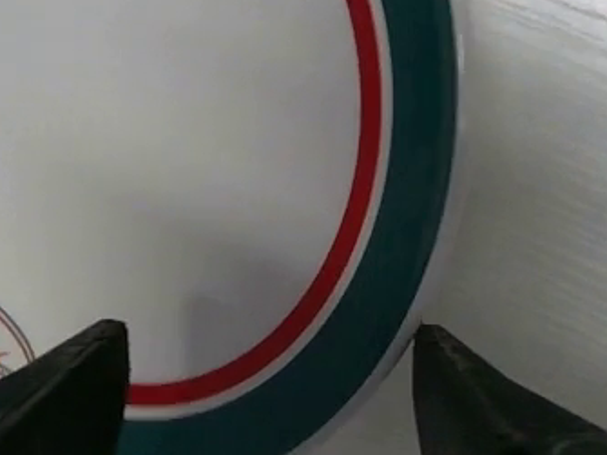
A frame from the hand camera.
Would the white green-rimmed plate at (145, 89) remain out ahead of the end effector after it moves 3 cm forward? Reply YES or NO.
YES.
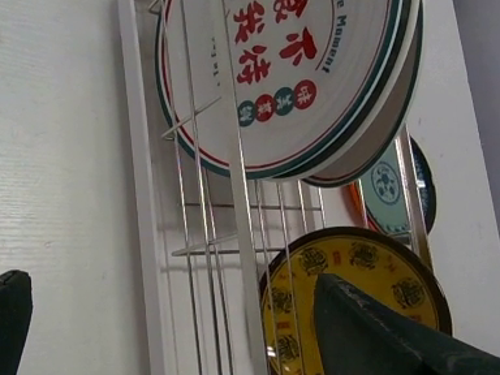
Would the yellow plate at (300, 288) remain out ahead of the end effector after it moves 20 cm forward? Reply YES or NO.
NO.
